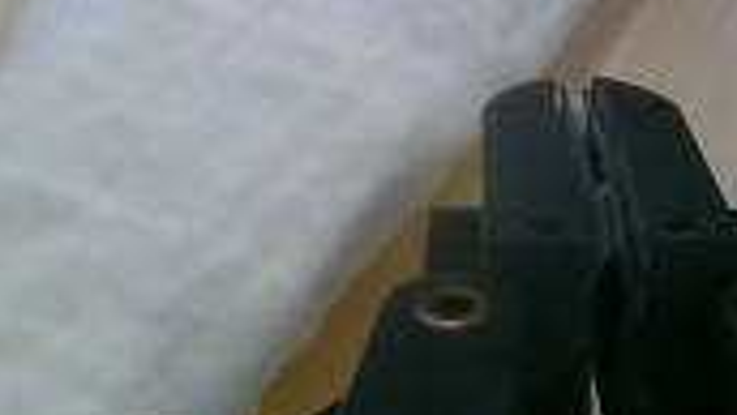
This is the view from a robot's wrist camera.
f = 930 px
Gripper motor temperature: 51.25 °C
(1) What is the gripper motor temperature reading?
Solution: 51.25 °C
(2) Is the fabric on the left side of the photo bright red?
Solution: No, the fabric on the left is white or pale grey.
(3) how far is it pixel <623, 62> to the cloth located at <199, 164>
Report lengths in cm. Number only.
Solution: 8.9
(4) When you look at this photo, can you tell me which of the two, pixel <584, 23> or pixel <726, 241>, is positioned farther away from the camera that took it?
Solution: pixel <584, 23>
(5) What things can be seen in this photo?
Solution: A pale cloth, a black gripper with two jaws, and a light brown surface that looks like wood.
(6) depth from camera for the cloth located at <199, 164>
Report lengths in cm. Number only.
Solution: 17.9
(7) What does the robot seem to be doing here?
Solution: It seems to be handling or approaching a piece of fabric, though the exact task isn't clear.
